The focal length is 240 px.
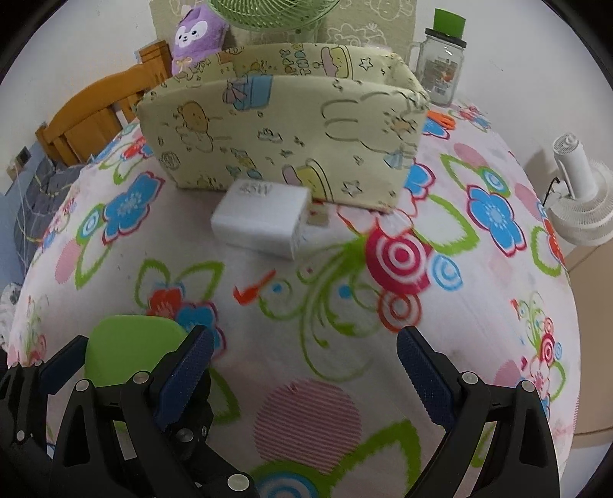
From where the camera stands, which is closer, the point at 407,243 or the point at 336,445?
the point at 336,445

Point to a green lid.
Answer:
(449, 23)

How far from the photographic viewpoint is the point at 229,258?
6.12 inches

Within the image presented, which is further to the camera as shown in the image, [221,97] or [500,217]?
[500,217]

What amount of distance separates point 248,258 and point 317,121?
0.10m

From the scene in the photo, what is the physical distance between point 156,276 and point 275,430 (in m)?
0.13

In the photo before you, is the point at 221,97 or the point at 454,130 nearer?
the point at 221,97

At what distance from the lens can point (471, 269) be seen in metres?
0.14

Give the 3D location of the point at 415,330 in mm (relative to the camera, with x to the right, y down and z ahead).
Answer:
(52, 32, 100)

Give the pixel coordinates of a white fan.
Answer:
[578,188]

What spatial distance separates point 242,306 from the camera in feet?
0.46

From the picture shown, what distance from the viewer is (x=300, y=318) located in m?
0.14

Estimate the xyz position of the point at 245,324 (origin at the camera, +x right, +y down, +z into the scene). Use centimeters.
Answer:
(-3.5, 3.7, 13.4)

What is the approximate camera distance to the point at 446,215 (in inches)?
6.66

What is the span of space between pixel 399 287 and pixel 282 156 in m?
0.11

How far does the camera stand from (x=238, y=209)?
14.3cm

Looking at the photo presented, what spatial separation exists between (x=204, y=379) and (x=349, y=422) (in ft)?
0.26

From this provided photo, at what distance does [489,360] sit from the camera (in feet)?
0.37

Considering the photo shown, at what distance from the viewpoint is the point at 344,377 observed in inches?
4.62
